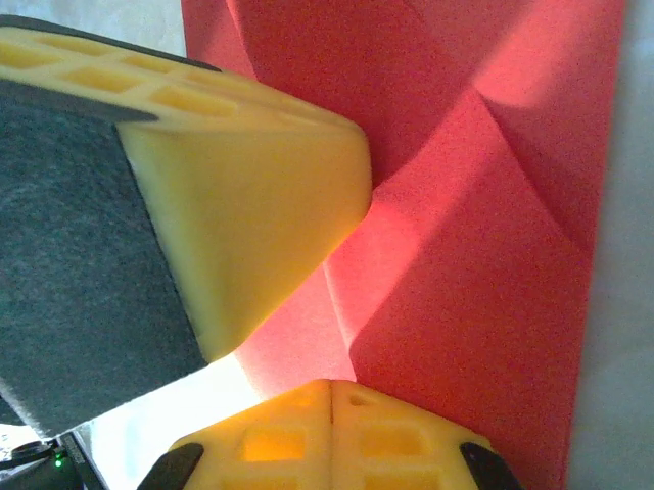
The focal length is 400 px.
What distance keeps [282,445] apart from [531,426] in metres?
0.042

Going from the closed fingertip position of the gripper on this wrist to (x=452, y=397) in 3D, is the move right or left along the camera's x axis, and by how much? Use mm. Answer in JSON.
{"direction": "right", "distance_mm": 22}

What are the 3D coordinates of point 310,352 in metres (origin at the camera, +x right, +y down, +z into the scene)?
(-0.004, 0.026, 0.100)

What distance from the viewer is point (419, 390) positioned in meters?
0.078

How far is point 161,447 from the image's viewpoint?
0.205m

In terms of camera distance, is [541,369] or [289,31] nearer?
[541,369]

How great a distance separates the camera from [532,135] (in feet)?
0.180

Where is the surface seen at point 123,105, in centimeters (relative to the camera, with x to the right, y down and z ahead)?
(-2.3, -1.7, 4.6)

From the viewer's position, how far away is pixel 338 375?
0.310 feet

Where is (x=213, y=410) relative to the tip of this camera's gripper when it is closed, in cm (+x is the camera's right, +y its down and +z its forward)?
(-4.3, 2.5, 5.7)

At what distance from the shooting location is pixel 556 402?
0.060 m

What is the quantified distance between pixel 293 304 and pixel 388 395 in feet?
0.105

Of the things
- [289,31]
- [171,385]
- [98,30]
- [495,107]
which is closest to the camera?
[495,107]

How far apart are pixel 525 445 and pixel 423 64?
6.4 centimetres

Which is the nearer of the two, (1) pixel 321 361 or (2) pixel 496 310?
(2) pixel 496 310

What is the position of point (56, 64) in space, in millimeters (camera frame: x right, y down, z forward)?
(-37, -25, 55)

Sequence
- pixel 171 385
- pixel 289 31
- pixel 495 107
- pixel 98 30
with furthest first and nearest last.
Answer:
pixel 171 385
pixel 98 30
pixel 289 31
pixel 495 107

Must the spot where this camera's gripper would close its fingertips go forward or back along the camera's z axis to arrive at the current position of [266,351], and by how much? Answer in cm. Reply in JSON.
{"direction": "forward", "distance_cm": 2.1}

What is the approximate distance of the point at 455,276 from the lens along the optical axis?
0.068 m

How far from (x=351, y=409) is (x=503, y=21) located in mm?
67

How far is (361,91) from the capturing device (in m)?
0.073

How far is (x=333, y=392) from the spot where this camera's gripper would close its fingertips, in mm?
12

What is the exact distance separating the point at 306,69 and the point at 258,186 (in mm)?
41

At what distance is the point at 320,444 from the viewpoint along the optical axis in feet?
0.209

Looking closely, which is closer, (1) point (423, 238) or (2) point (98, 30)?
(1) point (423, 238)

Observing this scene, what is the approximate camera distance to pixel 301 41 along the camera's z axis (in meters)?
0.080
